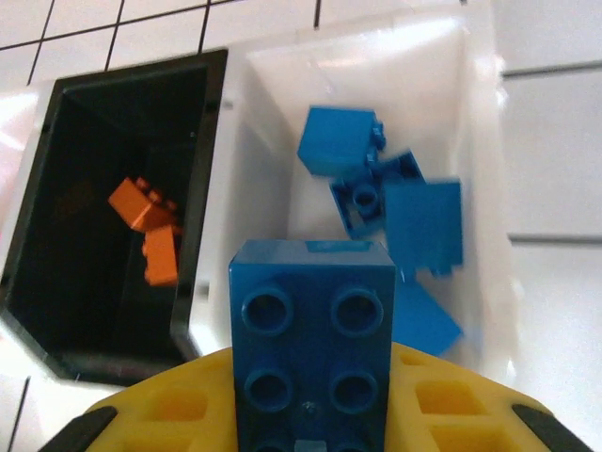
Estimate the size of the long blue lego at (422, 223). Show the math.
Real size ~ 3.7 cm
Opposite edges: (421, 182), (424, 267)
Size in the image = sqrt((424 - 421)**2 + (267 - 182)**2) = 85 px
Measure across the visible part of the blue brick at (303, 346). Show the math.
Real size ~ 2.9 cm
Opposite edges: (233, 346), (390, 346)
Size in the image = 390 - 233 = 157 px
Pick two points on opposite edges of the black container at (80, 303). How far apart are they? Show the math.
Real size ~ 18.0 cm
Opposite edges: (91, 380), (124, 69)
Size in the image = sqrt((124 - 91)**2 + (380 - 69)**2) = 313 px
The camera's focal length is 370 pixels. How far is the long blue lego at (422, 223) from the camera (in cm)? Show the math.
Depth = focal length * real size / size in the image = 370 * 3.7 / 85 = 16.1 cm
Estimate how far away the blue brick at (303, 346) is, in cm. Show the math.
Depth = focal length * real size / size in the image = 370 * 2.9 / 157 = 6.8 cm
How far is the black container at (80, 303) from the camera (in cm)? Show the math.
Depth = focal length * real size / size in the image = 370 * 18.0 / 313 = 21.3 cm
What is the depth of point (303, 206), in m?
0.23
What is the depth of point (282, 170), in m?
0.23
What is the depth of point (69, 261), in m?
0.22
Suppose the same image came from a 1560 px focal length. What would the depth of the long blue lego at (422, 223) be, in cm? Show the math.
Depth = focal length * real size / size in the image = 1560 * 3.7 / 85 = 67.9 cm
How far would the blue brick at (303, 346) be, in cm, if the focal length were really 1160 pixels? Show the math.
Depth = focal length * real size / size in the image = 1160 * 2.9 / 157 = 21.4 cm
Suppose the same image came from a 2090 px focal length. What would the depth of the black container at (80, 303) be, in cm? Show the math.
Depth = focal length * real size / size in the image = 2090 * 18.0 / 313 = 120.2 cm
